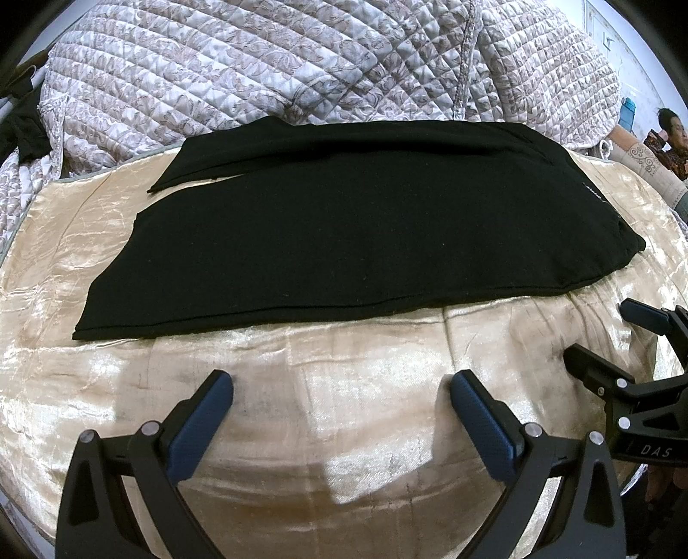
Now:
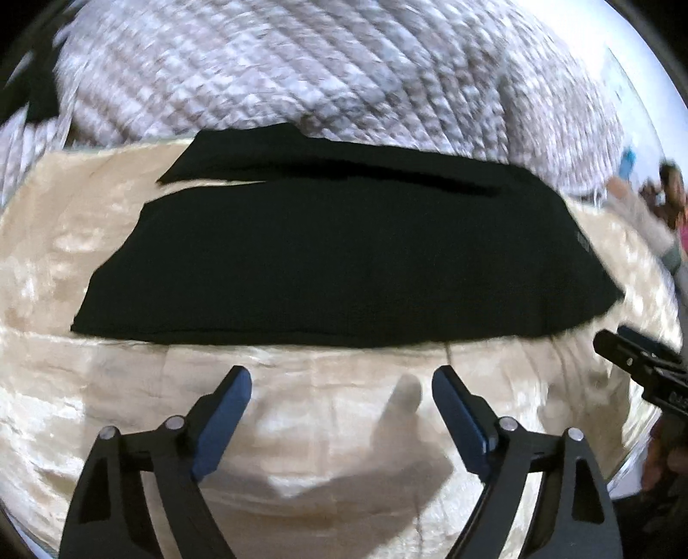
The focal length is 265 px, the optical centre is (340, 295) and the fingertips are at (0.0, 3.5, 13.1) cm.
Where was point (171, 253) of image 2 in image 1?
[160, 253]
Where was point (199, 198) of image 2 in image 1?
[187, 199]
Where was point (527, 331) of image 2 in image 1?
[540, 289]
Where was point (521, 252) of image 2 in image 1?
[526, 207]
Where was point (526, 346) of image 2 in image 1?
[540, 306]
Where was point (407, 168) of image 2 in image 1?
[396, 138]
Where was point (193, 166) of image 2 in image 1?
[181, 171]
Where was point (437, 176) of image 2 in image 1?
[429, 141]
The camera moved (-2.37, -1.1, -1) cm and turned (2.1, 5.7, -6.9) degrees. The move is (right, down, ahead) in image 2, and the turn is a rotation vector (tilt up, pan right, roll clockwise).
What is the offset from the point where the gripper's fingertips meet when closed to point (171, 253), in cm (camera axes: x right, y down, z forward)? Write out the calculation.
Same point in image 1: (160, 253)
Lens distortion: too large to triangulate
Estimated depth ≈ 15.1 cm
Right of the camera ≈ -11.4 cm
Down from the camera ≈ -2.8 cm
Offset = (right, down, depth) - fingertips = (-11.4, -2.8, 15.1) - (0.0, 3.5, 13.1) = (-11.4, -6.3, 2.0) cm
Between the fingers? no
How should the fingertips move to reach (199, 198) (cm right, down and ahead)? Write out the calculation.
Same point in image 1: (187, 199)
Lens distortion: too large to triangulate
Estimated depth ≈ 19.3 cm
Right of the camera ≈ -12.0 cm
Down from the camera ≈ -8.3 cm
Offset = (right, down, depth) - fingertips = (-12.0, -8.3, 19.3) - (0.0, 3.5, 13.1) = (-12.0, -11.8, 6.2) cm
Between the fingers? no
